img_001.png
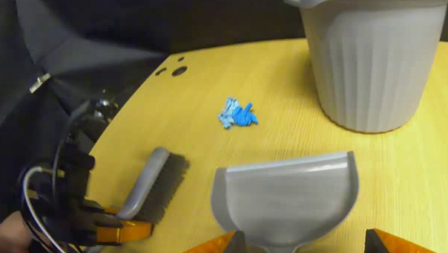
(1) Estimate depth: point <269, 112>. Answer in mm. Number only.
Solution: 470
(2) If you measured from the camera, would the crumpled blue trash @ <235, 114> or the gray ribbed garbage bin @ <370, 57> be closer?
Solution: gray ribbed garbage bin
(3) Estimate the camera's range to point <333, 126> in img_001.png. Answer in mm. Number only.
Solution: 379
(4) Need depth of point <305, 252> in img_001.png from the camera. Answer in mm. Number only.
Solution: 249
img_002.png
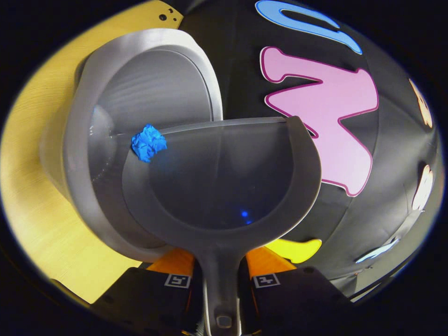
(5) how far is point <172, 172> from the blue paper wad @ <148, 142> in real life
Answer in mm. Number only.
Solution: 52
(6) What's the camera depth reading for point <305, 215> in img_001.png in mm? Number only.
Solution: 281
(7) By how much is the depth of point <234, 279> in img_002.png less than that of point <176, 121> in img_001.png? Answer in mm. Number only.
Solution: 494
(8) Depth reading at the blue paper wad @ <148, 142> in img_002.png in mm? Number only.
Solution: 157
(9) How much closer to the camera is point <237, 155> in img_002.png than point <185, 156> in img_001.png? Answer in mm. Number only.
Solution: 312
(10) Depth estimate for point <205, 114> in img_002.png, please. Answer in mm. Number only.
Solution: 180
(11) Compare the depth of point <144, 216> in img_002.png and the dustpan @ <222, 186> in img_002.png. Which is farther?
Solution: dustpan @ <222, 186> in img_002.png
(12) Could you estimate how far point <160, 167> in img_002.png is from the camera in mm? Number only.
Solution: 161
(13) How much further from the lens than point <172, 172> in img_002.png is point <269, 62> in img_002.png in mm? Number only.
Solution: 48
